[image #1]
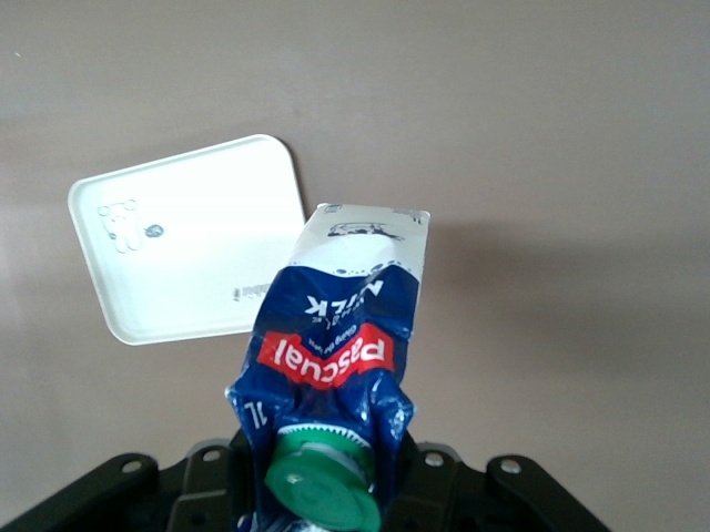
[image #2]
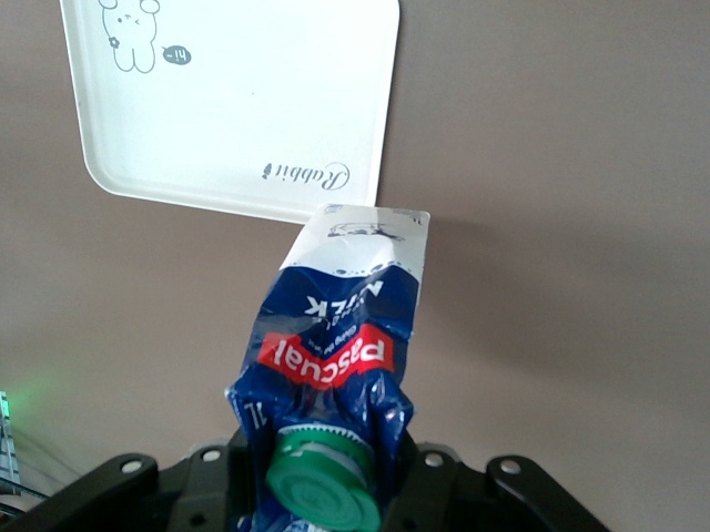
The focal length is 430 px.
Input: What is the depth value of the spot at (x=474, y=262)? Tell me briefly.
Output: Looks like 43 cm.
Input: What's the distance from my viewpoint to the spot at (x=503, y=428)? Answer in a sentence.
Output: It's 50 cm away.
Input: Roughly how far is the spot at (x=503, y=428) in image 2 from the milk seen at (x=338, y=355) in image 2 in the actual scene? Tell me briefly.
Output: 42 cm or so.
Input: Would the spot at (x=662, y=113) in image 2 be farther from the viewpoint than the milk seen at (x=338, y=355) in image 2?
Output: Yep
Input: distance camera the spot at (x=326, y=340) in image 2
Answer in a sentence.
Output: Its depth is about 15 cm.
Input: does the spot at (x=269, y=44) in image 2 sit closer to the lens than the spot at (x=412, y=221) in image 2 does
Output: Nope
